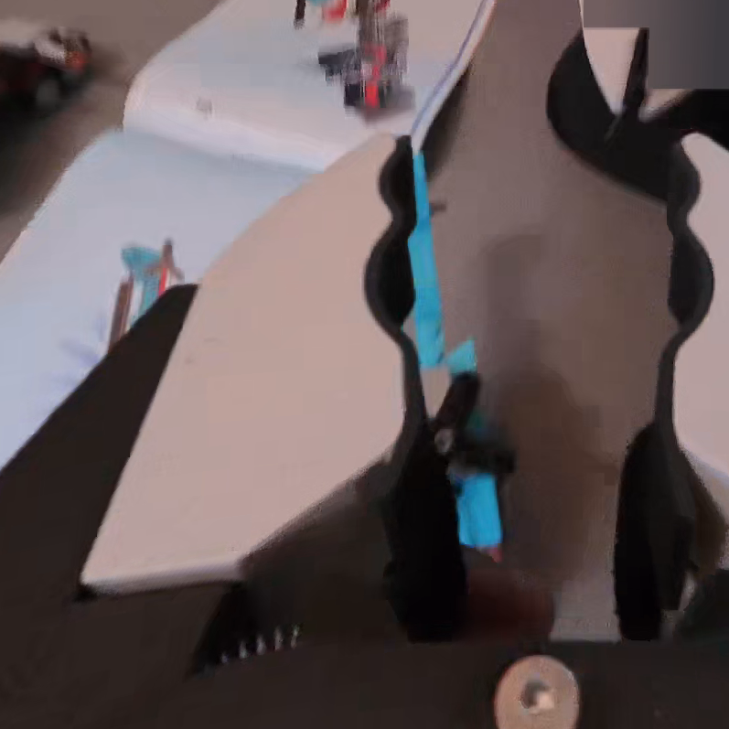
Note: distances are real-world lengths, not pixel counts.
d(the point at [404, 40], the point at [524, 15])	2.4 inches
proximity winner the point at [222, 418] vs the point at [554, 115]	the point at [222, 418]
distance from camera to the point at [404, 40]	13.0 inches
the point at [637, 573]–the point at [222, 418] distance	7.2 inches
